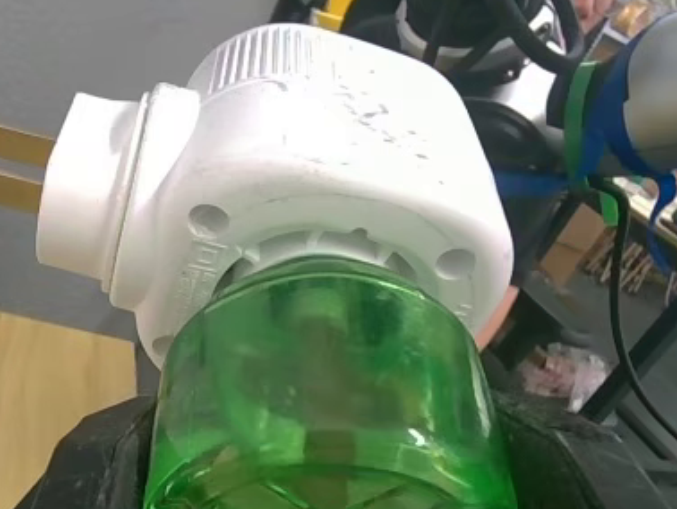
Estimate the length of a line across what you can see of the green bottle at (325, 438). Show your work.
Actual size ≈ 3.9 cm
Endpoints: (155, 417), (506, 461)
Size in the image = √((506 − 155)² + (461 − 417)²) = 354 px
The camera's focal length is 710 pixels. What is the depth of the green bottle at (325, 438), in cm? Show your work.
Distance from the camera = focal length × actual size ÷ size in the image = 710 × 3.9 ÷ 354 = 7.8 cm
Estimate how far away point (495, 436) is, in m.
0.079
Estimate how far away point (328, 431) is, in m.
0.079
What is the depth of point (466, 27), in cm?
29.3
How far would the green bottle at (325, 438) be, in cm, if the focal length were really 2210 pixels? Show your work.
Distance from the camera = focal length × actual size ÷ size in the image = 2210 × 3.9 ÷ 354 = 24.3 cm
